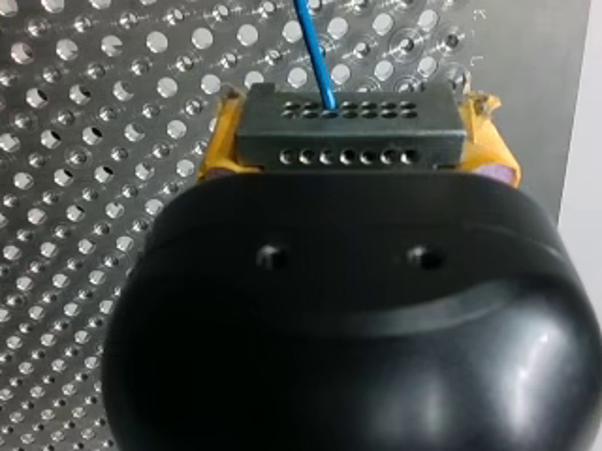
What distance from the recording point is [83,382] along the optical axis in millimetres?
319

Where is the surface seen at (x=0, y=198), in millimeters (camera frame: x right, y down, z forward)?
(-143, -13, 278)

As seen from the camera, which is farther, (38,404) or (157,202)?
(38,404)

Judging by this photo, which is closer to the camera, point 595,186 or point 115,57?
point 115,57

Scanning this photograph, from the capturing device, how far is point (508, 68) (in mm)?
256

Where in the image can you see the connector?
(350,128)

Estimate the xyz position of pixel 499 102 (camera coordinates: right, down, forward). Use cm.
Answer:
(9.3, -5.8, 26.1)

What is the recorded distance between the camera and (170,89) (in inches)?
10.21

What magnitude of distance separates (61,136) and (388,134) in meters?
0.21

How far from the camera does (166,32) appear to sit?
25.0cm

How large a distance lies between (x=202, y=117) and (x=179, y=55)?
2.8 centimetres

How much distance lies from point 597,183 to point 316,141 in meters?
0.50

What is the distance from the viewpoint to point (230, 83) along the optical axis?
258mm

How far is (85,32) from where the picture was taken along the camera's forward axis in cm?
25.0

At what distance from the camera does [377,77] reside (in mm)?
257

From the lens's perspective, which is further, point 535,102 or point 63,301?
point 63,301

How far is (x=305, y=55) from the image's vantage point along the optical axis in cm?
25.3

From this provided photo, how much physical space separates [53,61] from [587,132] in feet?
1.47
